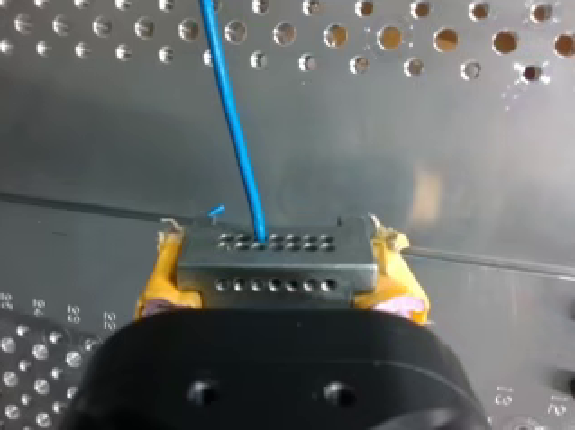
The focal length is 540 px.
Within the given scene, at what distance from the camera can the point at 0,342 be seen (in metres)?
0.282

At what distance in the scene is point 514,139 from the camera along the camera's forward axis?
0.654 feet

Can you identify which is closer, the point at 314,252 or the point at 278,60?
the point at 314,252

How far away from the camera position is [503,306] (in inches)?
8.40

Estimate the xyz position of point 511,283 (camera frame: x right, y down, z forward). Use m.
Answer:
(0.086, 0.026, 0.211)

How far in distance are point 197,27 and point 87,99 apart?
61 millimetres

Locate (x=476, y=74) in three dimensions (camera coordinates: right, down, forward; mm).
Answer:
(69, -51, 199)

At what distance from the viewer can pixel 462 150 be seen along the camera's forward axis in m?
0.205

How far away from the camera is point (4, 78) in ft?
0.811

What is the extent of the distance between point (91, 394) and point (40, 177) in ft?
0.670

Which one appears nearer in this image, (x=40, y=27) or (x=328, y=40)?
(x=328, y=40)

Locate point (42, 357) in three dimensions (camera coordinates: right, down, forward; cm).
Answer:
(-12.7, 7.4, 27.7)

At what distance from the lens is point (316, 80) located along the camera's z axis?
8.37 inches

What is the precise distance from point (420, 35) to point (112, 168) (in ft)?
0.467

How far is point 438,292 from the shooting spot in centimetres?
21.8

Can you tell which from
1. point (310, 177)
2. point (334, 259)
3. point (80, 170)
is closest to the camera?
point (334, 259)

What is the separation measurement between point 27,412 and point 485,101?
0.897 ft

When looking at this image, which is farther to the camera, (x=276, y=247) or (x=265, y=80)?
(x=265, y=80)

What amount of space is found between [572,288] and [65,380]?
0.239 meters

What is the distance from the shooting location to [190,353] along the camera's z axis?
80 mm

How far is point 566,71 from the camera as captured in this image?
191 mm

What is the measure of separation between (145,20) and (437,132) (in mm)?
127

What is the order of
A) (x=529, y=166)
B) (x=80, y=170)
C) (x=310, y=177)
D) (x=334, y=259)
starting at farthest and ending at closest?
(x=80, y=170)
(x=310, y=177)
(x=529, y=166)
(x=334, y=259)
